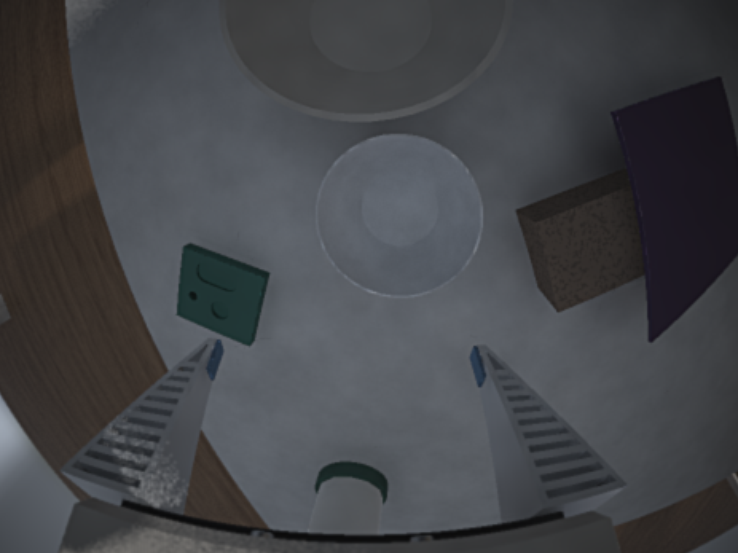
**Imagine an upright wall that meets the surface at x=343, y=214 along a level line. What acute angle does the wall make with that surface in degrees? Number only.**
36

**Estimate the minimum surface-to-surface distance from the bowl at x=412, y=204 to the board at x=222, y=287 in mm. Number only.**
76

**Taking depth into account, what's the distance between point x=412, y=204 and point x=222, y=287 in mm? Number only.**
178

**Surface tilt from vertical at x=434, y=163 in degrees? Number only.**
34

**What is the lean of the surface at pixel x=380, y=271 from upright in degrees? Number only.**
32

